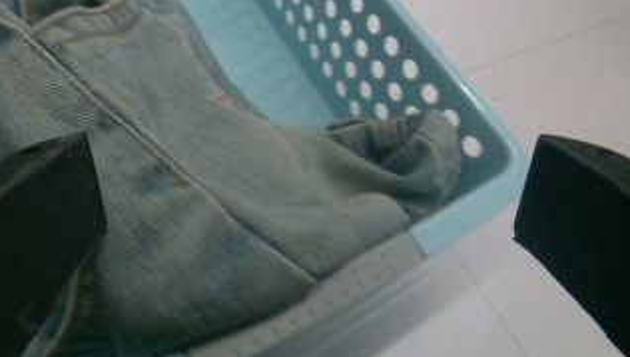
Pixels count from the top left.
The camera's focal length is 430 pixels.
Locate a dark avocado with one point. No dark avocado in view
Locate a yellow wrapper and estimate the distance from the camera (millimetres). Not found
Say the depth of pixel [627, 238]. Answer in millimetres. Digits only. 71
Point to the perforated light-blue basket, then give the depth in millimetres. [393, 60], 213 mm
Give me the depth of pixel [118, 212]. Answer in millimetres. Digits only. 100
